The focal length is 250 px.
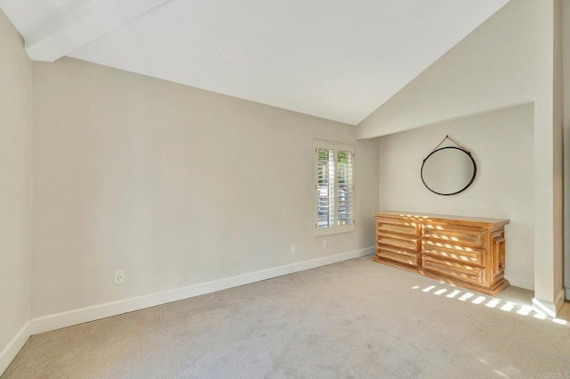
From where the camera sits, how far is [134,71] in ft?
8.36

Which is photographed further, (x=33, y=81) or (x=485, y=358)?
(x=33, y=81)

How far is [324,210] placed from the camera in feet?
13.2

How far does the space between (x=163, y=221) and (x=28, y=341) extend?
1.33 metres

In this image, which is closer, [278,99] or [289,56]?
[289,56]

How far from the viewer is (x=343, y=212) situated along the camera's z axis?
13.9ft

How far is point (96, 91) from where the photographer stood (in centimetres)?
239

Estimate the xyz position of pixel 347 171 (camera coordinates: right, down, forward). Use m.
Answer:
(1.06, -0.30, 4.32)

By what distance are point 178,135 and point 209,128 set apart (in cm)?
37

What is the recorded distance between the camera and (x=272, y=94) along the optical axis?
3242 millimetres

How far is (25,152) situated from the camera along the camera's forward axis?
2021mm

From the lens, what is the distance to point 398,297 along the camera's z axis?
9.31 feet

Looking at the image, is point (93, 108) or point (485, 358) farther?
point (93, 108)

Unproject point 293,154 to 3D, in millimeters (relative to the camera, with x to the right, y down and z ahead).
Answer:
(123, -505, 3701)

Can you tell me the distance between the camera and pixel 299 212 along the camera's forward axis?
3771 millimetres

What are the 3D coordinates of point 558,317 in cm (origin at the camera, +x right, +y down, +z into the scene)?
(254, 118, 236)

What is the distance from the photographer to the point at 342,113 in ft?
13.0

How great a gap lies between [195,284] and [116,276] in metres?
0.79

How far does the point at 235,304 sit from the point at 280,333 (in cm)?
74

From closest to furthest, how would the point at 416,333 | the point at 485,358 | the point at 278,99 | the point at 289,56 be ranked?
the point at 485,358 → the point at 416,333 → the point at 289,56 → the point at 278,99

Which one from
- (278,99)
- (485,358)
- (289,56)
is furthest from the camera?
(278,99)

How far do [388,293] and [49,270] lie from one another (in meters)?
3.35

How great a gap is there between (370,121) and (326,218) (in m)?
1.73
